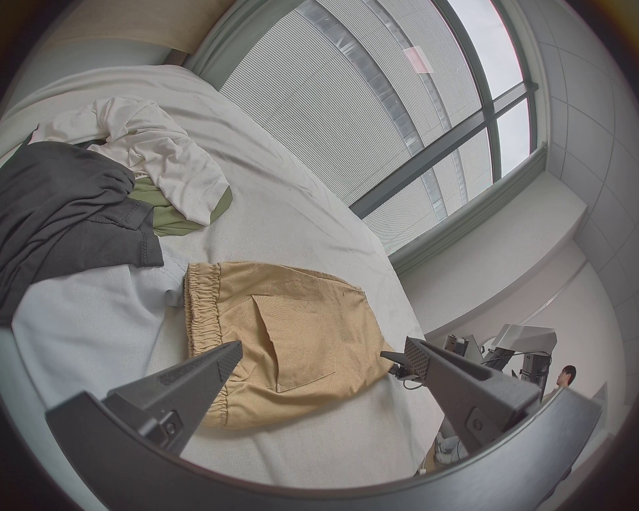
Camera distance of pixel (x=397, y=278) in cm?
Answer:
121.7
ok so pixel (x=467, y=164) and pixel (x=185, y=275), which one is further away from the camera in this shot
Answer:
pixel (x=467, y=164)
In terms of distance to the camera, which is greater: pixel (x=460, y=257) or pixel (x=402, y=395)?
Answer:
pixel (x=460, y=257)
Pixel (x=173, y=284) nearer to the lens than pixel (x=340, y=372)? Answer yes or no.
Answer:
Yes
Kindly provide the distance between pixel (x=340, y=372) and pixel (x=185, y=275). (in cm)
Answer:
24.9
